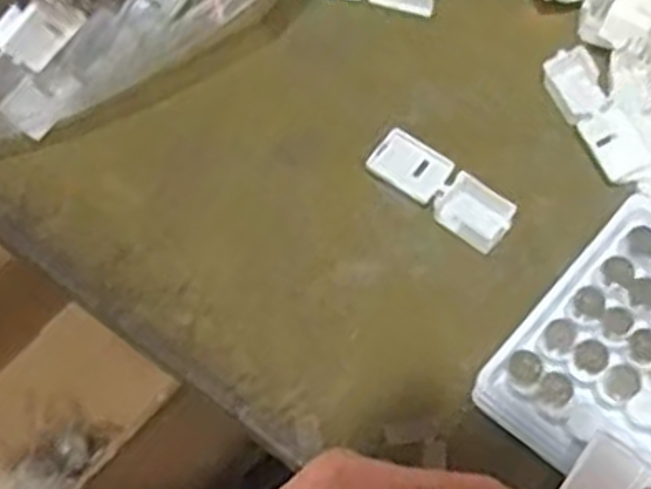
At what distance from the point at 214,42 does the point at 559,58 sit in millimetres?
134

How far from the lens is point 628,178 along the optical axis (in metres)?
0.375

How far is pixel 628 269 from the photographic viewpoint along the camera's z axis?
345 millimetres

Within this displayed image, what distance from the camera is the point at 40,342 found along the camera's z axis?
3.540ft

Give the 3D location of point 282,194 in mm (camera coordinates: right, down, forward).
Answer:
(-15, -18, 380)

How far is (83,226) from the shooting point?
37.6 cm

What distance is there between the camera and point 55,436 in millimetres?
947

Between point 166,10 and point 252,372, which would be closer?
point 252,372

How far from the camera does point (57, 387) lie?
1096 millimetres

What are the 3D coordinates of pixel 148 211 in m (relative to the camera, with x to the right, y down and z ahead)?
(-0.063, -0.012, 0.380)

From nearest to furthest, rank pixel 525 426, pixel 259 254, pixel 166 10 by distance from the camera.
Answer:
pixel 525 426 < pixel 259 254 < pixel 166 10

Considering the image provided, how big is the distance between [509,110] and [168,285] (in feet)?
0.475

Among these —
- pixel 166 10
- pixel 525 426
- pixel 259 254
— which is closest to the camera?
pixel 525 426

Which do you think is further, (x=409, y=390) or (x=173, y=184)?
(x=173, y=184)

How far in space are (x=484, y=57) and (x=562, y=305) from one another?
116 millimetres

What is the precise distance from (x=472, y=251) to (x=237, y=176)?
9.0 centimetres

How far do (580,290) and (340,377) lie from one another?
85mm

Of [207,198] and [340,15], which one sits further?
[340,15]

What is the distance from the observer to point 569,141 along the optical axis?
38.6 cm

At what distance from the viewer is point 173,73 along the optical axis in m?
0.402

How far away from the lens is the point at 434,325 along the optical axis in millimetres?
357

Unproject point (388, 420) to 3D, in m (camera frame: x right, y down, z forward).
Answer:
(0.021, 0.058, 0.346)

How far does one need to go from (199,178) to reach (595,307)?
149mm
